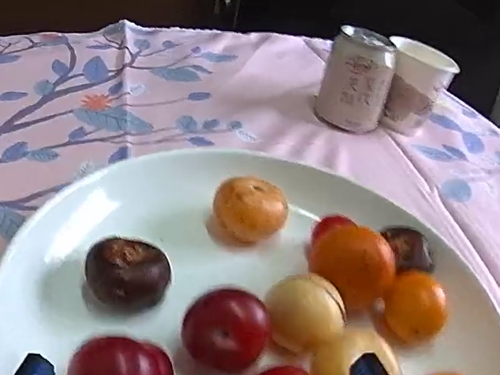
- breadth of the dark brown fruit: 41 millimeters.
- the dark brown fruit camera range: 224 millimeters.
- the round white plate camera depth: 222 millimeters.
